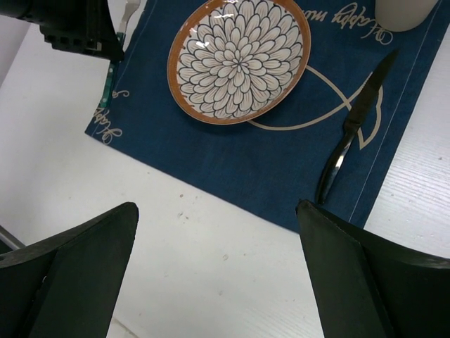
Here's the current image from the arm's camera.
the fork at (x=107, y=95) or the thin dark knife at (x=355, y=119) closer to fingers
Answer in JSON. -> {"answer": "thin dark knife"}
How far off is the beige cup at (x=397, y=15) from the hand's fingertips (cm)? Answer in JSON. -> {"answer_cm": 33.0}
